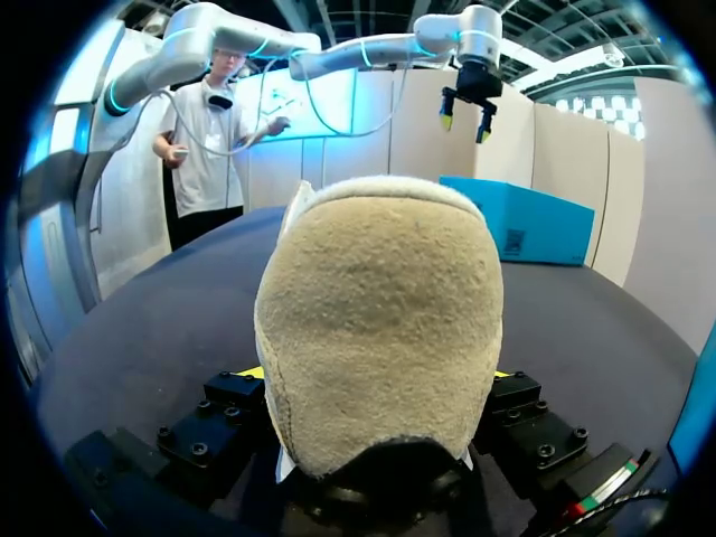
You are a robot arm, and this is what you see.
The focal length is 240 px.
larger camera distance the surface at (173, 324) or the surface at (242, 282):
the surface at (242, 282)
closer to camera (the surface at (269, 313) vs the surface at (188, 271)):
the surface at (269, 313)
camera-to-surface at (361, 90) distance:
1517mm
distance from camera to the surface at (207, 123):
703mm
